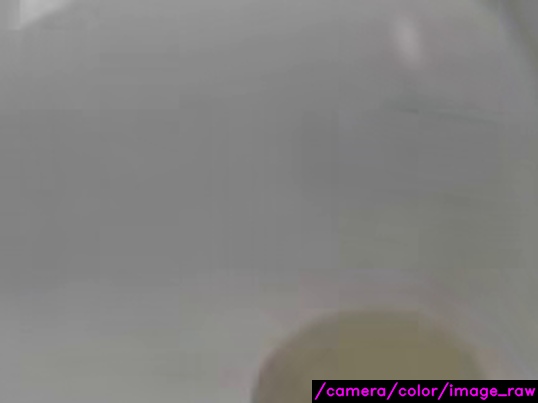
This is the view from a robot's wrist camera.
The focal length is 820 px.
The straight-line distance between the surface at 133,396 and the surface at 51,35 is 14.7 cm.
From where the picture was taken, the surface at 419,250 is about 35.4 cm away.
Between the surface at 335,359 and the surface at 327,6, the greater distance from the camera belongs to the surface at 327,6.
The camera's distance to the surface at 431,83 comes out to 35.3 cm.
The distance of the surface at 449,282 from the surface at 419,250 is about 2.0 cm.
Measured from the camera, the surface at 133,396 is 33.7 cm away.
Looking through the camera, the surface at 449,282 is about 35.5 cm away.
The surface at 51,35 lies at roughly 33.2 cm from the camera.
